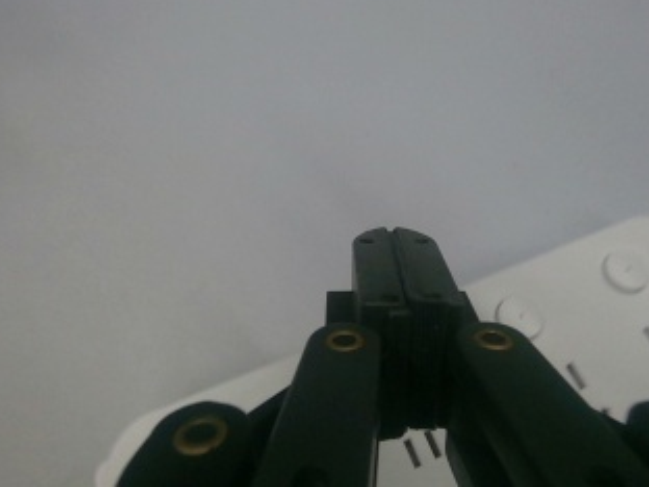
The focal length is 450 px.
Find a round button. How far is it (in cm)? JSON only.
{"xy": [627, 273], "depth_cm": 14.4}
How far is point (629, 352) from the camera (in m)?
0.134
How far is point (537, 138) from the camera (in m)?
0.212
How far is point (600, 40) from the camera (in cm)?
24.4
